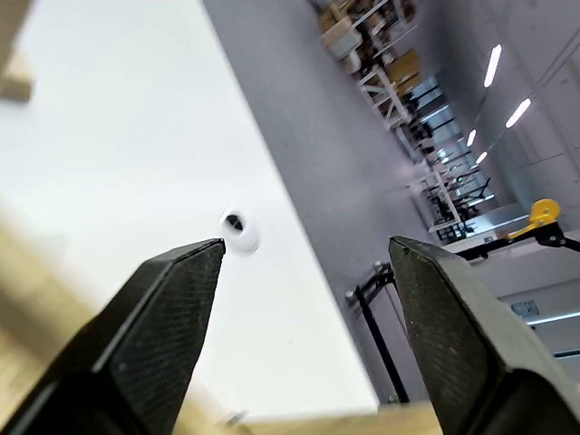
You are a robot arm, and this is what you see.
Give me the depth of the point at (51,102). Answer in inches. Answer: roughly 8.1 in
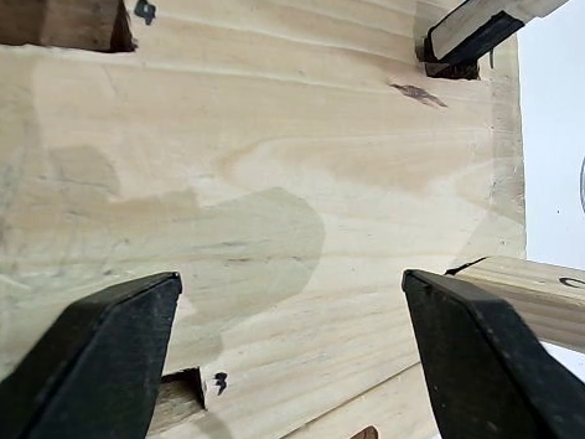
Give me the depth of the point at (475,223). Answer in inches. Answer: roughly 7.7 in
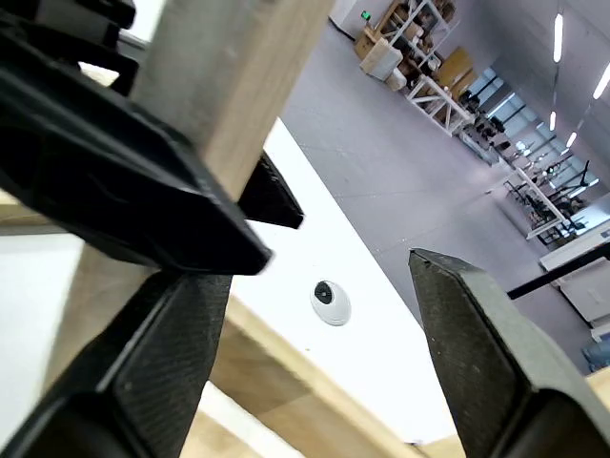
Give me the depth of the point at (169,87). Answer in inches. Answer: roughly 2.6 in
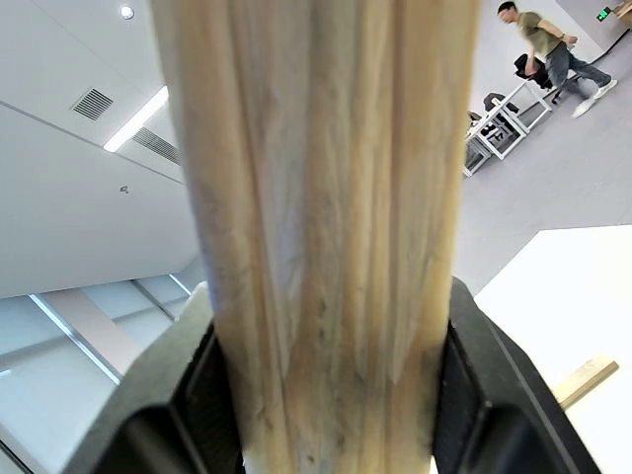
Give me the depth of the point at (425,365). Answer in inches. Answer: roughly 2.5 in
